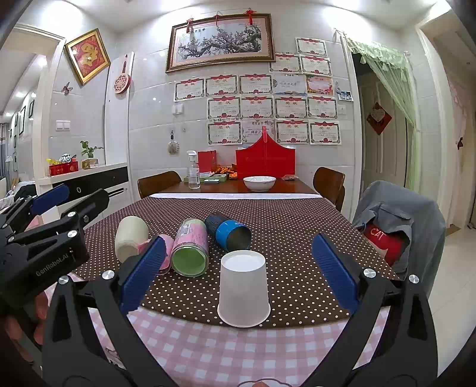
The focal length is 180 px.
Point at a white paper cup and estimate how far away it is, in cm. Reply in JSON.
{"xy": [244, 290], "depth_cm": 18.2}
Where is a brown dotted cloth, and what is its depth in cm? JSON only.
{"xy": [297, 238], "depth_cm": 42.5}
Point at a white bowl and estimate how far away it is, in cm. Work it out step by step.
Position in the image: (259, 183)
Opposite edges: (244, 183), (274, 183)
Size in the image = 274 - 244 = 30 px
Physical size ≈ 14.9 cm
Distance from the camera = focal length · physical size / size in the image = 180 · 14.9 / 30 = 89.4 cm
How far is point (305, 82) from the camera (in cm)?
128.8
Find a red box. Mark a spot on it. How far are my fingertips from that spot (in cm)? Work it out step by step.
Where the fingertips would meet: pixel (240, 235), depth ≈ 12.9 cm
Red box: pixel (265, 161), depth ≈ 124.9 cm
Ahead = object depth - fingertip depth = 124.9 - 12.9 = 112.0 cm
Right of the fingertips ≈ 18.0 cm
Down from the fingertips ≈ -19.6 cm
Straight-line distance = √(ahead² + right² + down²) = √(112.0² + 18.0² + (-19.6)²) = 115.1 cm
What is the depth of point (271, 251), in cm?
38.0
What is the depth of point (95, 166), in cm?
116.1
